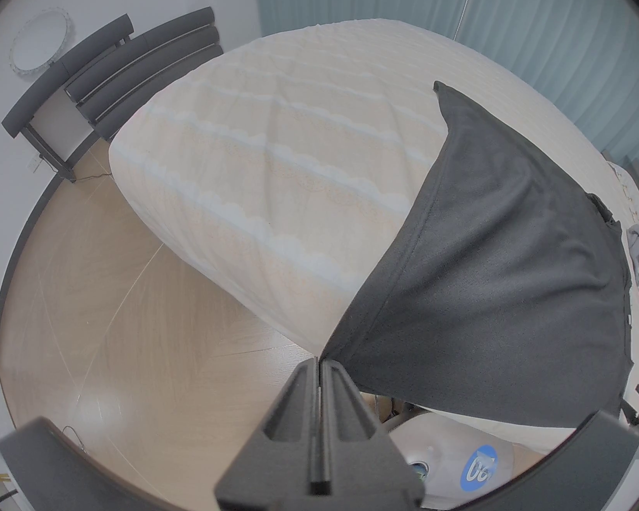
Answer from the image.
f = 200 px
I need to know: is the spot at x=382, y=153 nearer the camera than the spot at x=369, y=386 is?
A. Yes
B. No

B. No

I need to know: is the spot at x=176, y=134 nearer the camera than the spot at x=343, y=95 is?
A. Yes
B. No

A. Yes

I need to know: is the spot at x=201, y=402 nearer the camera than the spot at x=318, y=160 is?
A. No
B. Yes

A. No

how far is it the spot at x=201, y=402 to the spot at x=176, y=134
A. 62.5 cm
B. 96.1 cm
C. 147.8 cm

A. 62.5 cm

What's the distance from my viewpoint to the spot at x=239, y=346?
A. 48.3 cm
B. 26.6 cm
C. 14.7 cm

A. 48.3 cm

Find the real distance, not the image one, between the spot at x=239, y=346 and the spot at x=382, y=153.
A. 21.5 cm
B. 33.9 cm
C. 53.4 cm

C. 53.4 cm

